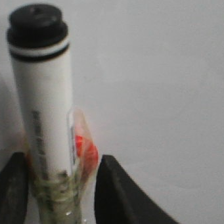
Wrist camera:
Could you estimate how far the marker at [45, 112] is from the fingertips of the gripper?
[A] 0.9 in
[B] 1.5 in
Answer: B
